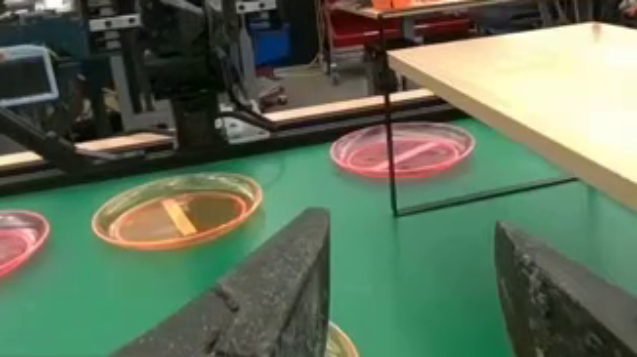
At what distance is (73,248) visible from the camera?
567 millimetres

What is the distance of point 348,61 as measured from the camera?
4.462m

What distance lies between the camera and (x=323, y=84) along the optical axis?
4096 millimetres

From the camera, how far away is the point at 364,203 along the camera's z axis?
1.925 feet

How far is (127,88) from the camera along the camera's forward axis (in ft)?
9.374

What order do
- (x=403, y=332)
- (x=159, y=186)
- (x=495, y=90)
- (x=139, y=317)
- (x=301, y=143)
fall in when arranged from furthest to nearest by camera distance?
(x=301, y=143)
(x=159, y=186)
(x=139, y=317)
(x=403, y=332)
(x=495, y=90)

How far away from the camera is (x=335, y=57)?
4446mm

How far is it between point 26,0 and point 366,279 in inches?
103.60

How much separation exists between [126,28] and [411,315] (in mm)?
367

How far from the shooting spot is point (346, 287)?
0.458m

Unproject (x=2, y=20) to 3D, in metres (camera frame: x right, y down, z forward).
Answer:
(-1.296, -0.652, 2.583)

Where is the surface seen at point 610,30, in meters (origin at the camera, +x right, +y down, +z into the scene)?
(0.240, -0.122, 0.499)

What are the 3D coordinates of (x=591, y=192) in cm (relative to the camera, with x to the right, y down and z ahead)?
(24.4, 1.2, 55.7)

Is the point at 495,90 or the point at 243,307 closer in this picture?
the point at 243,307

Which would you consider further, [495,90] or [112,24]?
[112,24]

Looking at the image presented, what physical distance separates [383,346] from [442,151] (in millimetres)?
327

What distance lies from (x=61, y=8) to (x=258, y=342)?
9.337ft

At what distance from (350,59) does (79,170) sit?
3.856 m

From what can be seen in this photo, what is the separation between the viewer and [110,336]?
43.2cm

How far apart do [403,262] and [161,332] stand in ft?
1.392

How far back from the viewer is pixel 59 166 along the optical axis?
71.5cm

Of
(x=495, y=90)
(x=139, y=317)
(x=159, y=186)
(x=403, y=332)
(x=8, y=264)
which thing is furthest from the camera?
(x=159, y=186)

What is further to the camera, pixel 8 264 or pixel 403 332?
pixel 8 264
